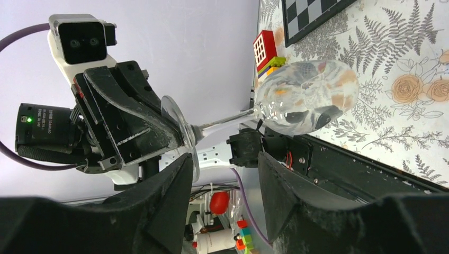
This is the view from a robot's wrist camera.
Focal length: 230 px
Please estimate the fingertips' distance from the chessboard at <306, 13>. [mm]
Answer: 442
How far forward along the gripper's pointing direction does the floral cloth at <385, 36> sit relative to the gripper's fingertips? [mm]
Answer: 242
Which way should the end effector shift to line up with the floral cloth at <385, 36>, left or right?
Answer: right
